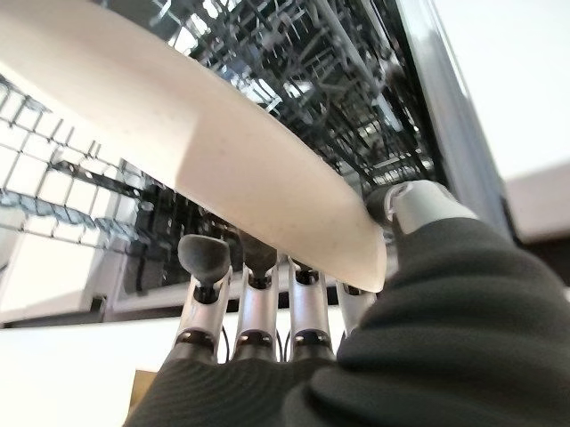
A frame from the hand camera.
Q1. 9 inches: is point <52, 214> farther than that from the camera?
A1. Yes

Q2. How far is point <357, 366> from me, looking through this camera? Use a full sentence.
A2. The distance from the camera to point <357, 366> is 2.1 inches.

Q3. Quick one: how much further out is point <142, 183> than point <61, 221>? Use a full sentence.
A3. From the camera, point <142, 183> is more distant than point <61, 221> by 4.2 inches.

